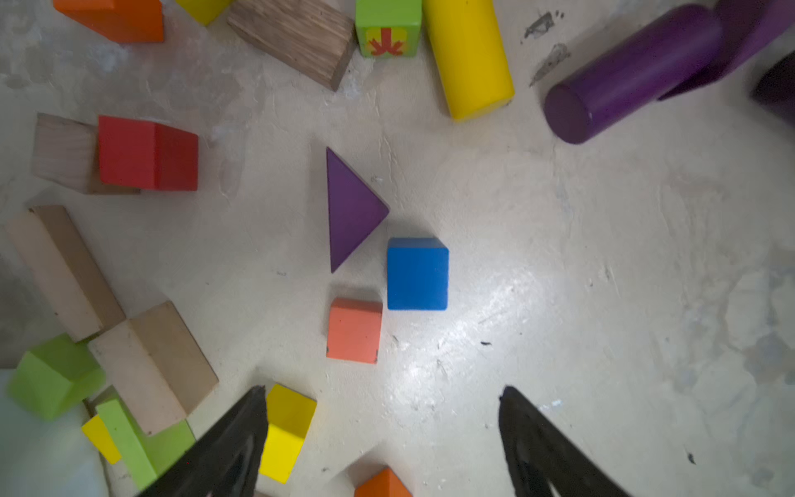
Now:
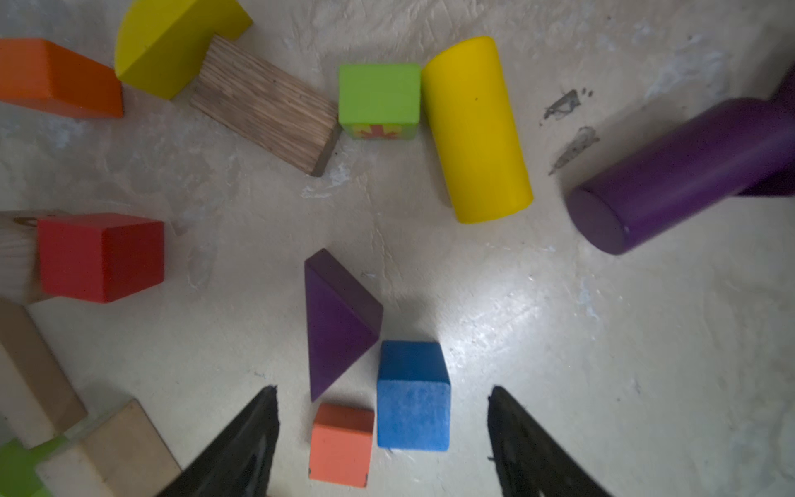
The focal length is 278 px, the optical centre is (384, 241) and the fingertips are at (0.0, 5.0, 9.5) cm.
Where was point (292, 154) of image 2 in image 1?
[313, 63]
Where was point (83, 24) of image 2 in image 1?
out of view
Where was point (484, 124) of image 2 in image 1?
[473, 24]
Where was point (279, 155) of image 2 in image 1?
[302, 66]
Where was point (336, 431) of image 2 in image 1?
[351, 311]
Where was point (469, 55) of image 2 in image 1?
out of view
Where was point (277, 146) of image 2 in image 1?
[301, 57]
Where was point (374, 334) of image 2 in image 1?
[383, 210]
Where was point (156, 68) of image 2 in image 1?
out of view
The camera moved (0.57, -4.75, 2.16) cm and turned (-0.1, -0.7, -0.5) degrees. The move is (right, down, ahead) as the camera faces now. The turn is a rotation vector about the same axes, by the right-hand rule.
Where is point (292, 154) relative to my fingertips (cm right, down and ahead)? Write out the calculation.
Same point in image 1: (313, 63)
Lens distortion: small, but non-square pixels can throw off triangulation
Depth ≈ 11.0 cm
Right of the camera ≈ -3.6 cm
Down from the camera ≈ -3.2 cm
From the fingertips = (right, down, depth) - fingertips = (-3.6, -3.2, 11.0) - (0.0, 5.0, 9.5) = (-3.6, -8.2, 1.5) cm
Would closing now pinch that exact spot? no
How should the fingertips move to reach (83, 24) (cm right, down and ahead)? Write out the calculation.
Same point in image 1: out of view, so can't triangulate
Depth ≈ 12.0 cm
Right of the camera ≈ -13.1 cm
Down from the camera ≈ -8.8 cm
From the fingertips = (right, down, depth) - fingertips = (-13.1, -8.8, 12.0) - (0.0, 5.0, 9.5) = (-13.1, -13.8, 2.5) cm
Would closing now pinch that exact spot? no
